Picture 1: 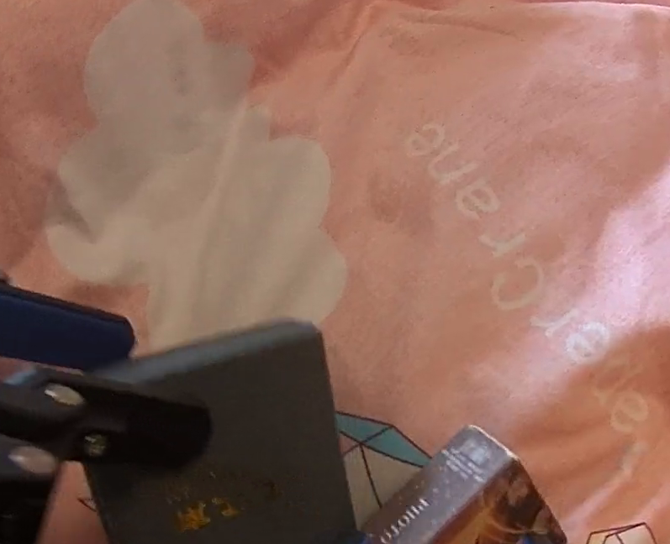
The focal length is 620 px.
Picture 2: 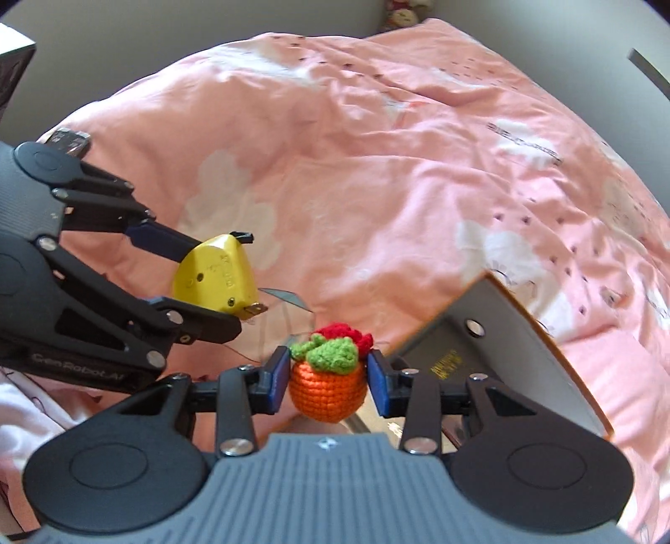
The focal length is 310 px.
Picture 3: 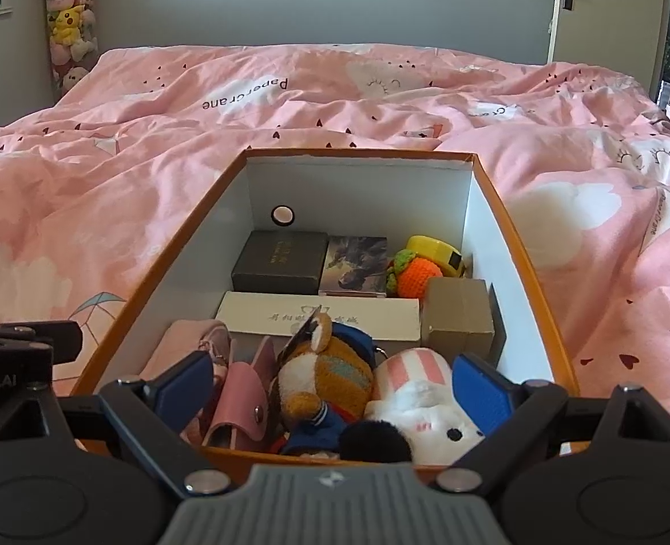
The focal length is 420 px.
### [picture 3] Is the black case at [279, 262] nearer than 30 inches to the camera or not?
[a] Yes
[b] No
a

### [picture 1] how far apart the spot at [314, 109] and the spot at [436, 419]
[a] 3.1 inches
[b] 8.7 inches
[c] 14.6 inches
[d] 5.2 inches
d

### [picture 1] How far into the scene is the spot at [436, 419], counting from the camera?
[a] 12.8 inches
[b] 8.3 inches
b

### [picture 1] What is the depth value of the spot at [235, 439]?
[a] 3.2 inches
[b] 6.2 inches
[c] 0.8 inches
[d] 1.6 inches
b

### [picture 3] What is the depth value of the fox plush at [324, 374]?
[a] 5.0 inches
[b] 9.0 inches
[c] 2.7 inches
b

